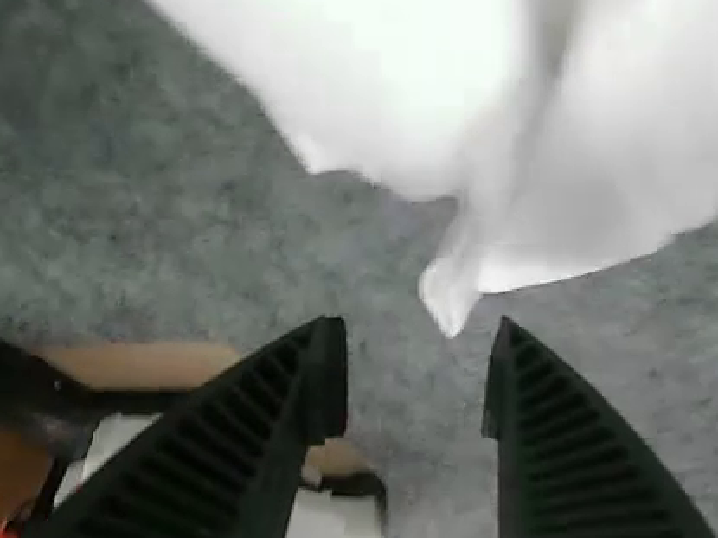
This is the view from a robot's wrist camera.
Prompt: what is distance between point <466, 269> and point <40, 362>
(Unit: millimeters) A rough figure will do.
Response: 133 mm

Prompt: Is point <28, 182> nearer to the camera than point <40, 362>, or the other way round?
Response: Point <28, 182>

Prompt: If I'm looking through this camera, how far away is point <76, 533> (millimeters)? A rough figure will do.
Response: 86 mm

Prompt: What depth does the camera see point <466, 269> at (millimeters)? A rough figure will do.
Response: 181 mm

